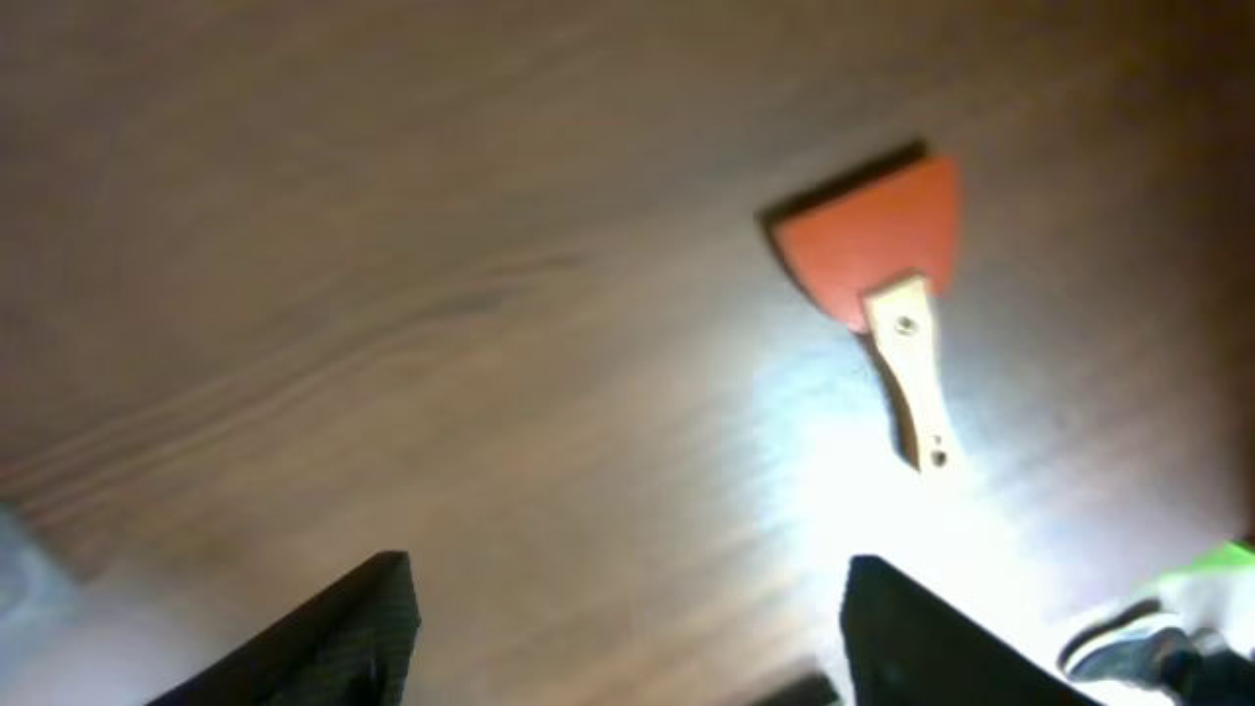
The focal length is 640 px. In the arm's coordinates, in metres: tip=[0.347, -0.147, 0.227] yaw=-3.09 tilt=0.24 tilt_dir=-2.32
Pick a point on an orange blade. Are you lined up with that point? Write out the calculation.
Orange blade: pixel (873, 236)
Spot straight below the gripper: (542, 301)
Offset right in the image ≈ 0.168 m
Offset up in the image ≈ 0.031 m
Image right, in the arm's axes = (cos(yaw), sin(yaw)) = (cos(-3.09), sin(-3.09)) = (-0.999, -0.052)
Image up, in the arm's axes = (-sin(yaw), cos(yaw)) = (0.052, -0.999)
Move = offset right × image right + offset up × image up = 0.168 × (-0.999, -0.052) + 0.031 × (0.052, -0.999) = (-0.166, -0.040) m
New position = tip + move = (0.347, -0.147) + (-0.166, -0.040) = (0.181, -0.187) m
Length of the move = √((-0.166)² + (-0.040)²) = 0.171 m
Lined up (within 0.02 m)? 0.171 ≥ 0.02, so no
